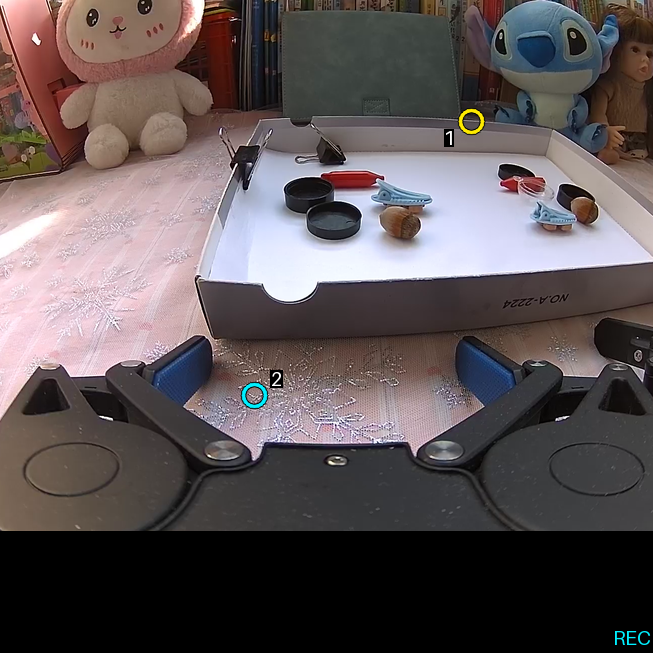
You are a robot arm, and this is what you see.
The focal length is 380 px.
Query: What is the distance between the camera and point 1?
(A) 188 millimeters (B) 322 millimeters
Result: (B) 322 millimeters
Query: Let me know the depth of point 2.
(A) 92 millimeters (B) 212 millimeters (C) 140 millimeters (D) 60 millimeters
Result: (C) 140 millimeters
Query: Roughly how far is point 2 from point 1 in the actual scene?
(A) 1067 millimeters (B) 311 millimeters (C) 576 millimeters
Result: (B) 311 millimeters
